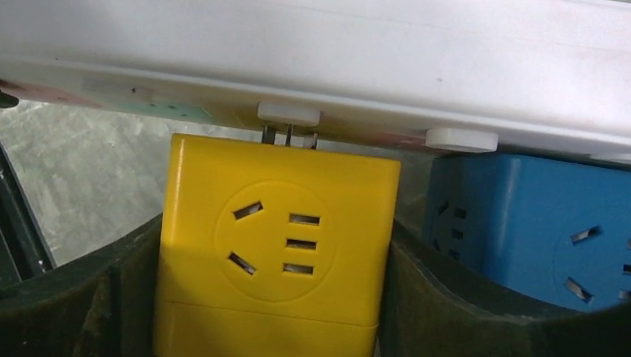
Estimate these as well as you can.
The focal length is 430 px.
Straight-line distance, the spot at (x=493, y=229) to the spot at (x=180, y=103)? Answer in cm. Close to 9.0 cm.
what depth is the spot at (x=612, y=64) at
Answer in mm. Estimated at 94 mm.
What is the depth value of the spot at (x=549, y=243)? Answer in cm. 11.2 cm, roughly.
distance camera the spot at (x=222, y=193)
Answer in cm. 10.7 cm, roughly.
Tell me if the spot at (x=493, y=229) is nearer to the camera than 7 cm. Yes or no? no
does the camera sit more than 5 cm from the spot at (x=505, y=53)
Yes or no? yes
